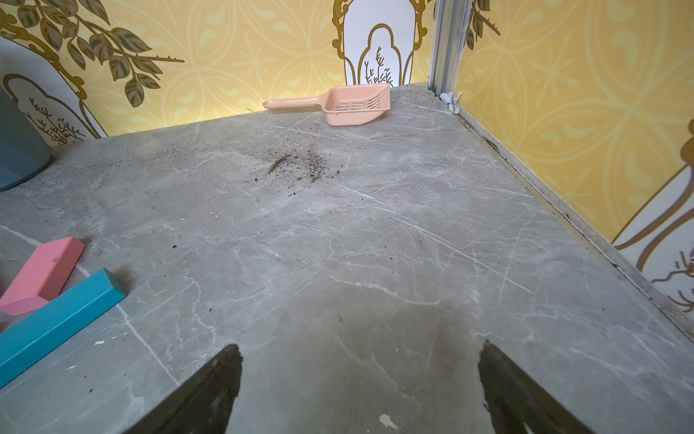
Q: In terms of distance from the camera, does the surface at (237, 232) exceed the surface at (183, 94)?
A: No
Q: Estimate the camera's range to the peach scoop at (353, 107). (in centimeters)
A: 37.0 cm
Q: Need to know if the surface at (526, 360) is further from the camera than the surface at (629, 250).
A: No
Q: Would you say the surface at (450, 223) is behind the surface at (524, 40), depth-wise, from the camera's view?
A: No
